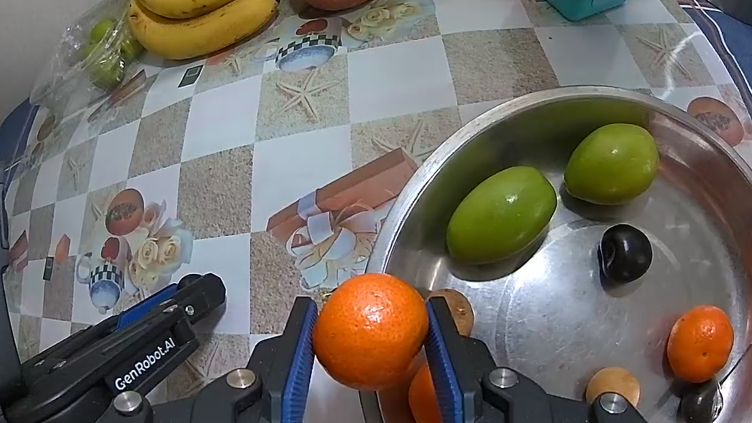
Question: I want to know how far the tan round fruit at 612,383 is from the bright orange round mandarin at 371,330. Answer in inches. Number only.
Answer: 4.6

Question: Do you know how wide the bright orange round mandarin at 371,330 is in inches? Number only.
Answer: 1.2

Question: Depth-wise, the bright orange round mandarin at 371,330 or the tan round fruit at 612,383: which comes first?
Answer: bright orange round mandarin

